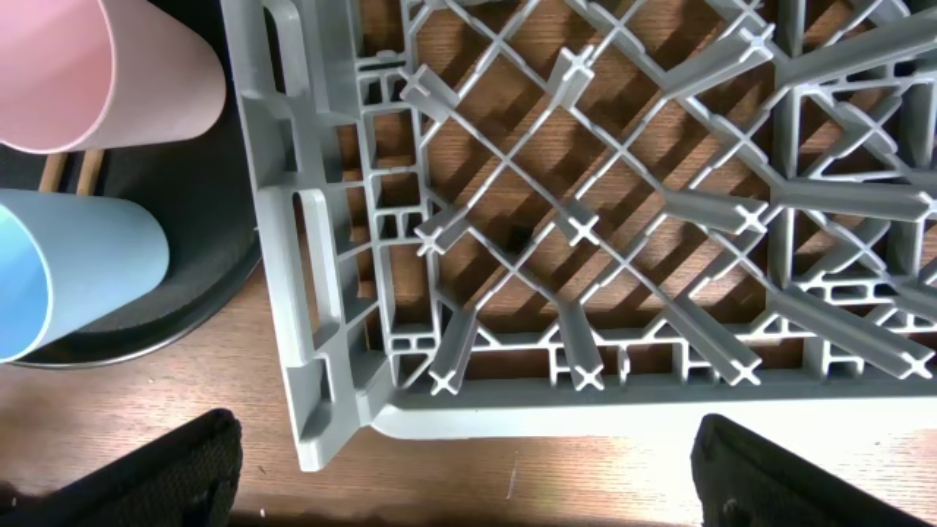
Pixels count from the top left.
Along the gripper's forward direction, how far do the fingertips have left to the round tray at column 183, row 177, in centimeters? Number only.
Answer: 19.2
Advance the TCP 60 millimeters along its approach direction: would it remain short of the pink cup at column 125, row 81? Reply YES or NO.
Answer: YES
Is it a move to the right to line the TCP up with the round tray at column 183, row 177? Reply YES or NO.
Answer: NO
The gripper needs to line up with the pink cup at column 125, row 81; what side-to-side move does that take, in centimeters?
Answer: left 12.9
